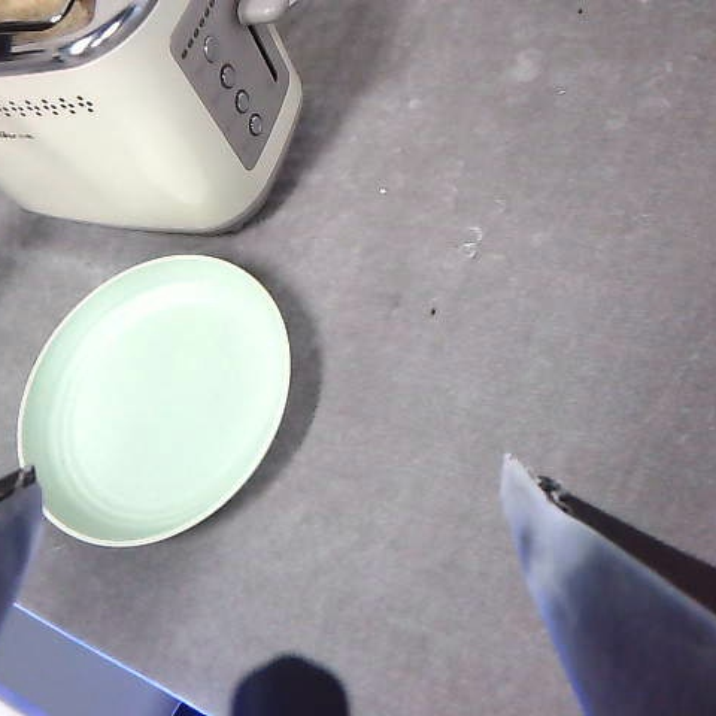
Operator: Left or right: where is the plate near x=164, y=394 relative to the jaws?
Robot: Left.
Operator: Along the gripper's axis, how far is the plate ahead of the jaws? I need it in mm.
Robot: 294 mm.
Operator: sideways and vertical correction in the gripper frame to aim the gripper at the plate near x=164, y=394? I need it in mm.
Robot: 76 mm to the left, then 114 mm down.
